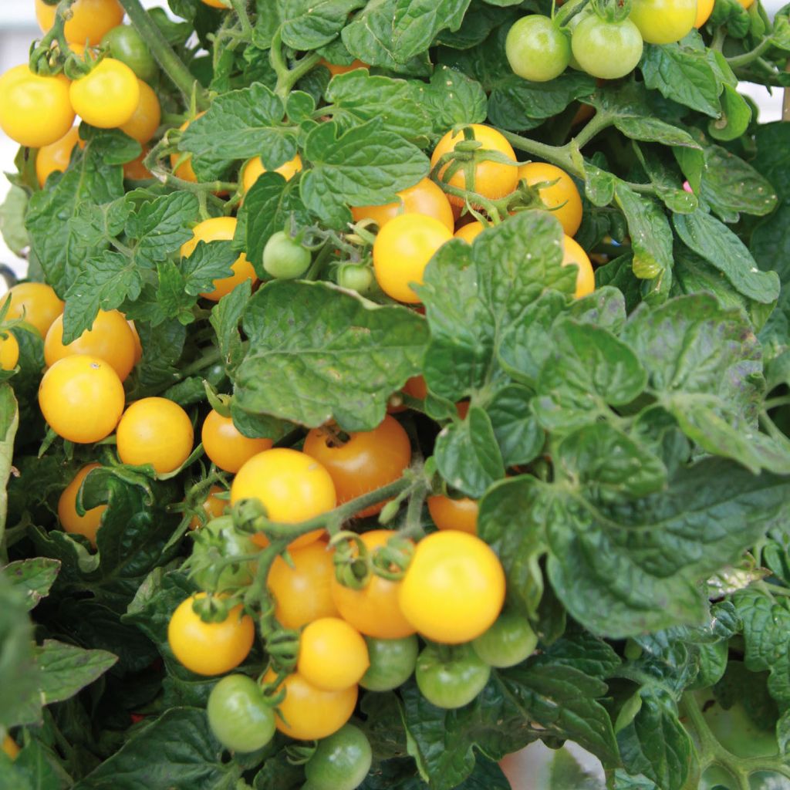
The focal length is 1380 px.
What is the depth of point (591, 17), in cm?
42.4
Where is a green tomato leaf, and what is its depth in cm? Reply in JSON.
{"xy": [325, 355], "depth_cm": 39.0}
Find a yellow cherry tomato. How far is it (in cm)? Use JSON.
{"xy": [453, 587], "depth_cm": 33.2}
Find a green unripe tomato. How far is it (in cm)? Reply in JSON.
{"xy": [240, 714], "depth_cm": 35.7}
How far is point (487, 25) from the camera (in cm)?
46.5
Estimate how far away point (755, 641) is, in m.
0.46
